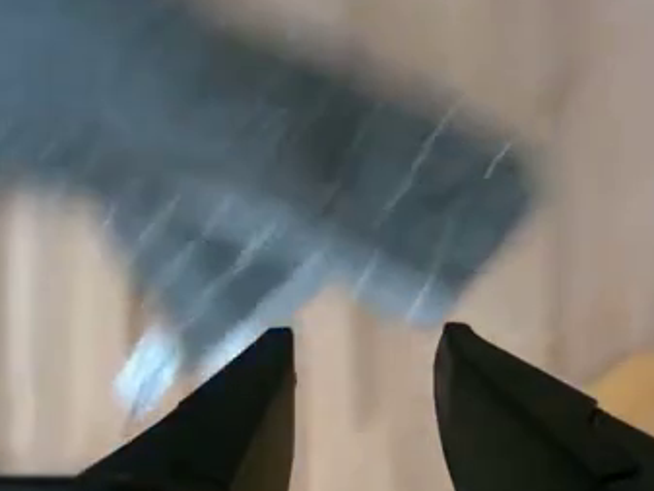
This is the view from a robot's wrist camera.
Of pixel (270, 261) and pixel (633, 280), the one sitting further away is pixel (270, 261).
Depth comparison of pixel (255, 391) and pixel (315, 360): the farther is pixel (315, 360).
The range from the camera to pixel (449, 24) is 36.7cm.
